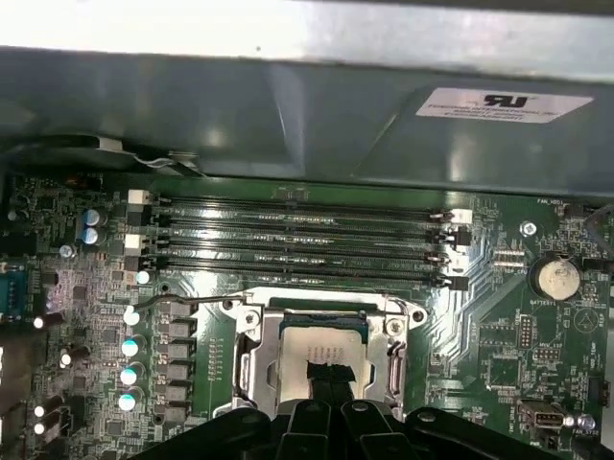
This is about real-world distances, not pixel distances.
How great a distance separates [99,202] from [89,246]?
0.023m

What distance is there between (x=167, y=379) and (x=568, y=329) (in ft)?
0.665

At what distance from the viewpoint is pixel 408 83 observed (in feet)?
0.233

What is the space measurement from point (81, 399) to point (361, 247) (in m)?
0.160

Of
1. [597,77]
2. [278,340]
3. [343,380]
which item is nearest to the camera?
[597,77]

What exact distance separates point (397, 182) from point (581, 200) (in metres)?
0.093

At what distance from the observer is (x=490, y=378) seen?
19.0cm

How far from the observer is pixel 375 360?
0.183 metres

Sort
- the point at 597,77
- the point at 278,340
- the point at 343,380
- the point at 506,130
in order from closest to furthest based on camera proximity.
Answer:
the point at 597,77, the point at 506,130, the point at 343,380, the point at 278,340

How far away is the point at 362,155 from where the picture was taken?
135 millimetres

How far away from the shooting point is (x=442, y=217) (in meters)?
0.179

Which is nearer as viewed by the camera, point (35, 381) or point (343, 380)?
point (343, 380)

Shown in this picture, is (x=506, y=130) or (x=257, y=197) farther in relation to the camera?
(x=257, y=197)

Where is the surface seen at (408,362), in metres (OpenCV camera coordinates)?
(0.051, 0.064, 0.189)

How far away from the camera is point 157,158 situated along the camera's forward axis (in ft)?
0.544

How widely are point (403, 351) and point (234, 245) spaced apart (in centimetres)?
9.7

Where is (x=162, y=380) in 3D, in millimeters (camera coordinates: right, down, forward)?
(-72, 73, 190)

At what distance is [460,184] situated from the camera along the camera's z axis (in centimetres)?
17.8

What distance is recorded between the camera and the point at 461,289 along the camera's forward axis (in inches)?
6.77

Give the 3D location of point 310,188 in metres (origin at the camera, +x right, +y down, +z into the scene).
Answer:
(0.002, -0.023, 0.188)

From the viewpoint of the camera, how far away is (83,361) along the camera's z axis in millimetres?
190

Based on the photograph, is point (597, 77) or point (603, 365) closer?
point (597, 77)

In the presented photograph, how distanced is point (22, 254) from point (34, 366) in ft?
0.181
